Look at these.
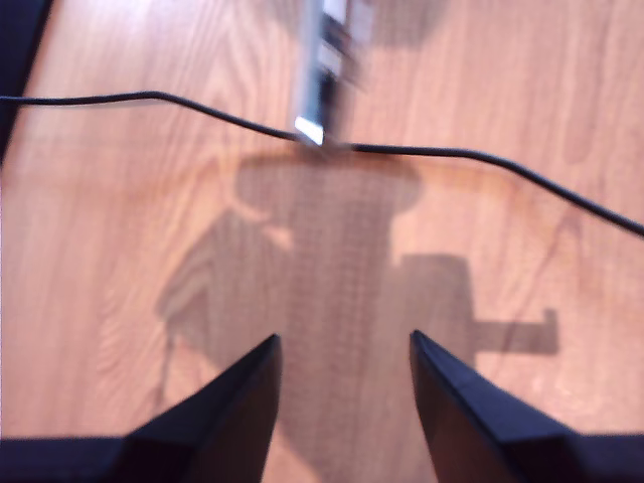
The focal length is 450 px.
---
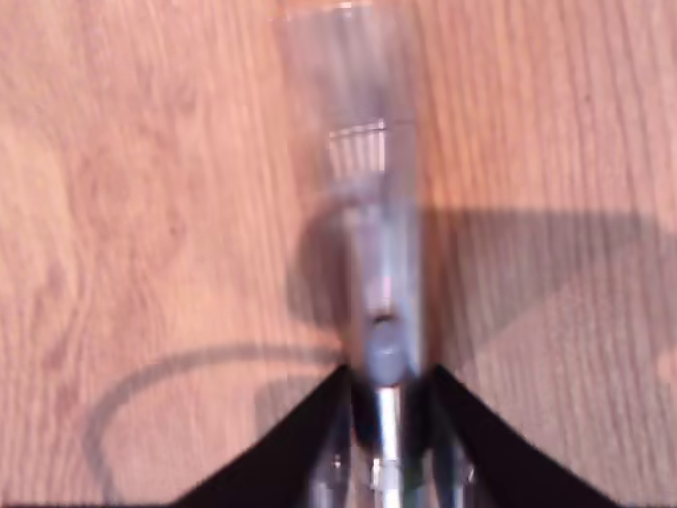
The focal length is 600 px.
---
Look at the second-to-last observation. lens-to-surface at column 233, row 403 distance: 92mm
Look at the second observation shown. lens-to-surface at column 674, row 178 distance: 126mm
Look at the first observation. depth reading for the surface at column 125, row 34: 279mm
